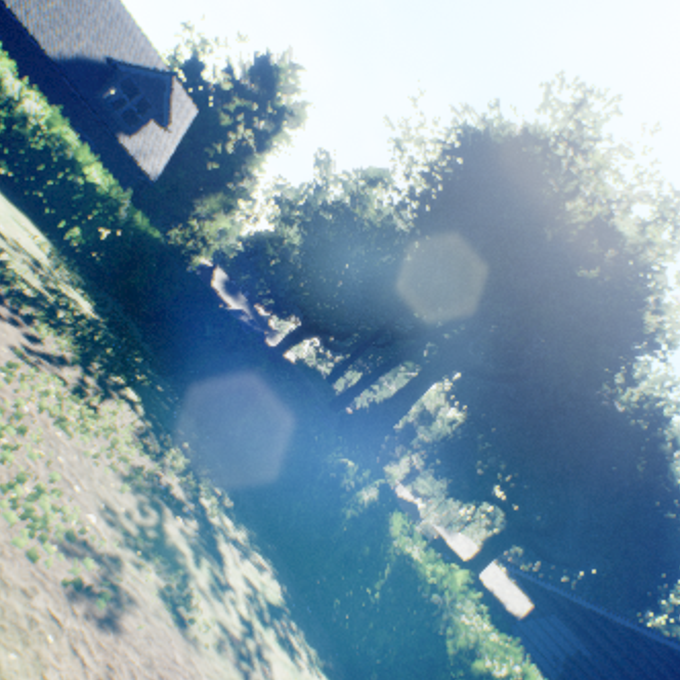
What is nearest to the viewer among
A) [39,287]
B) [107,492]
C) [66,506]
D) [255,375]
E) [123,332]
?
[66,506]

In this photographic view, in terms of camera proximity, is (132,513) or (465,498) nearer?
(132,513)

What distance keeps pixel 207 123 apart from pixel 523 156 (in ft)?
98.7

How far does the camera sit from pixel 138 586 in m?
6.63

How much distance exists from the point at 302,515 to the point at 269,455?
6.70 ft

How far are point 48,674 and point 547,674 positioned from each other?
49.8ft

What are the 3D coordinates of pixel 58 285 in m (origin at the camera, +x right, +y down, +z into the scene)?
(-5.93, -1.14, 13.96)

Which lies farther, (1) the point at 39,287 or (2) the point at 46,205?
(2) the point at 46,205

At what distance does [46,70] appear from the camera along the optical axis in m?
26.2

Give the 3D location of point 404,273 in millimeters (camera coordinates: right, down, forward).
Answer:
(5265, -5376, 52910)

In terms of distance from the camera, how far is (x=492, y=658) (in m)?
10.1

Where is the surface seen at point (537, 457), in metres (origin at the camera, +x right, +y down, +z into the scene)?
(15.90, 9.45, 52.20)

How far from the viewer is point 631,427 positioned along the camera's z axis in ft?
162

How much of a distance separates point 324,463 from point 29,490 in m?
9.09

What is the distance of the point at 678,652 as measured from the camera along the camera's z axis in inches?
599

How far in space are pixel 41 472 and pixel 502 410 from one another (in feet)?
152

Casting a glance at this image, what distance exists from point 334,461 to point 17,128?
13735mm

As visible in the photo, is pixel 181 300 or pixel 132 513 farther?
pixel 181 300

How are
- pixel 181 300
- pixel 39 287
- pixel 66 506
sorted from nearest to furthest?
pixel 66 506 < pixel 39 287 < pixel 181 300

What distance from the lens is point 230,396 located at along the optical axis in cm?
1793

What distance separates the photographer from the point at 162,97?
28598 millimetres

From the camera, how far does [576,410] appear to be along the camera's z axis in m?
45.9

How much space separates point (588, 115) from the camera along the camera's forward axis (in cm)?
4421
